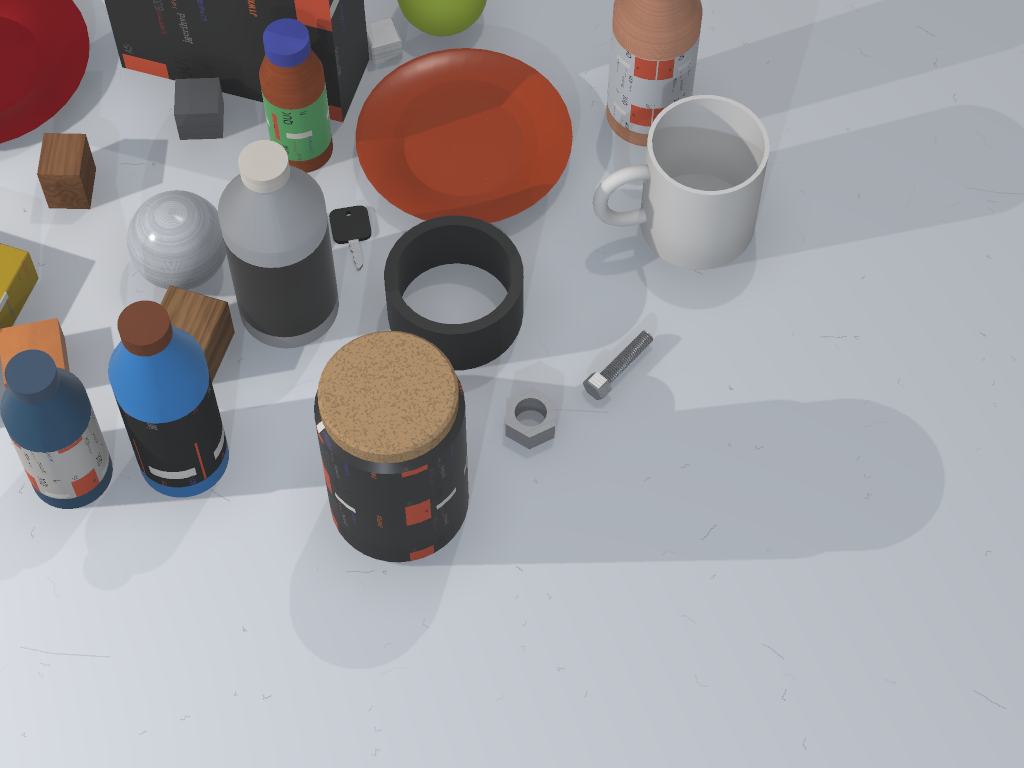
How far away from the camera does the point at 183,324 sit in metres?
1.351

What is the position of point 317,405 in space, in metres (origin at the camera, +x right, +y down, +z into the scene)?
(-0.113, 0.013, 1.219)

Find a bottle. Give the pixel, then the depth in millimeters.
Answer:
(278, 248), 1286 millimeters

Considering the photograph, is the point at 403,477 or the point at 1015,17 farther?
the point at 1015,17

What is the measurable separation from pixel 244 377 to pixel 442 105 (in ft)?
0.829

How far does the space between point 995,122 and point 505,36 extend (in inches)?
13.99

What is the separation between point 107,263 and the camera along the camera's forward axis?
4.665 ft

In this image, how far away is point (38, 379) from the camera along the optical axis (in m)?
1.226

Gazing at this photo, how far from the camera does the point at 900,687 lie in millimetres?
1276

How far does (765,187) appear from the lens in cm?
145.2

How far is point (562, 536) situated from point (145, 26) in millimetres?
464

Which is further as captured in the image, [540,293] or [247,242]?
[540,293]

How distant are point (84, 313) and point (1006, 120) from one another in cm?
65.7

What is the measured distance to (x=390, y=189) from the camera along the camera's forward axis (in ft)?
4.703

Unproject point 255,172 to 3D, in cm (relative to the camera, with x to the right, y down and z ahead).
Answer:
(-15.4, -12.7, 125.3)

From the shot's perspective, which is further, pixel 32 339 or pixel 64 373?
pixel 32 339

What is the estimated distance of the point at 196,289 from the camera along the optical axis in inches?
55.59

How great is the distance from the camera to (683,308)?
1.405 meters
